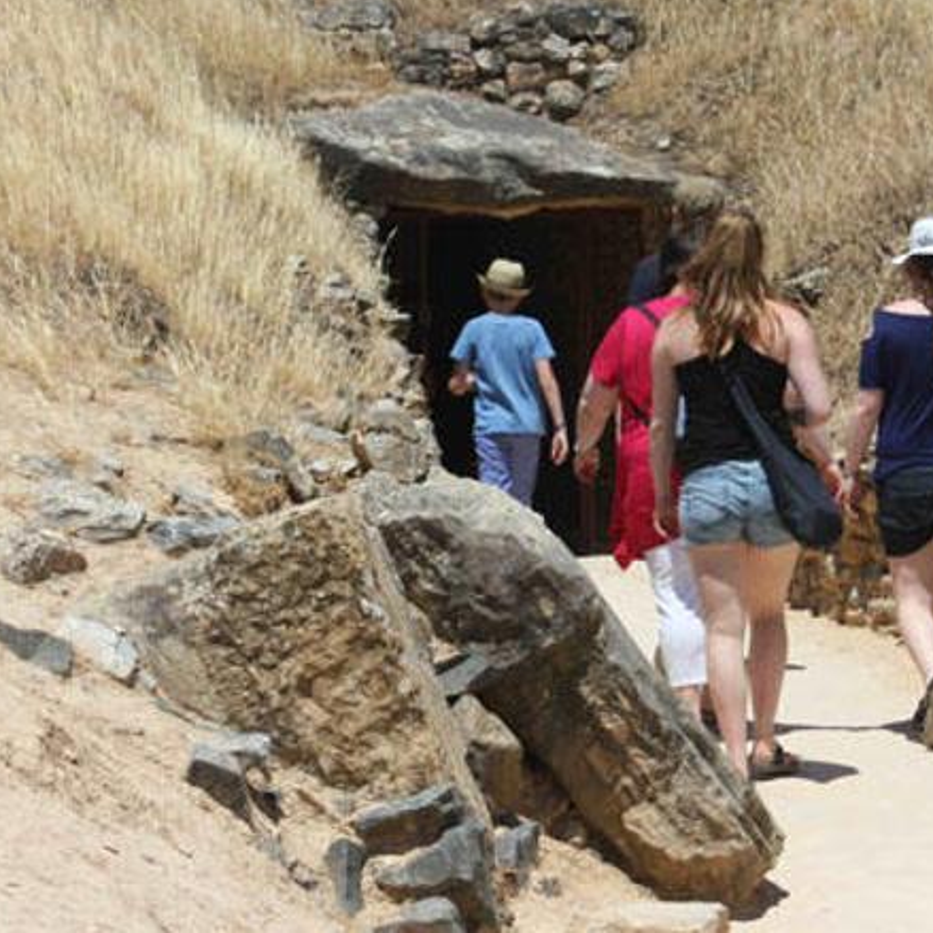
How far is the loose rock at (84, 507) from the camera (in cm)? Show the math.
Opposite edges: (38, 492), (140, 532)
Physical size ≈ 35.4 cm
Apparent size = √((140 - 38)² + (532 - 492)²) = 110 px
Focal length ≈ 2100 px
Depth = focal length × physical size / apparent size = 2100 × 35.4 / 110 = 675.8 cm
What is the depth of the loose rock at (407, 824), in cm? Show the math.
Opposite edges: (357, 837), (464, 805)
Physical size ≈ 28.7 cm
Apparent size = √((464 - 357)² + (837 - 805)²) = 112 px
Depth = focal length × physical size / apparent size = 2100 × 28.7 / 112 = 538.1 cm
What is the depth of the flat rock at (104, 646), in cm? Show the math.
Opposite edges: (60, 628), (140, 668)
Physical size ≈ 24.4 cm
Apparent size = √((140 - 60)² + (668 - 628)²) = 89 px
Depth = focal length × physical size / apparent size = 2100 × 24.4 / 89 = 575.7 cm
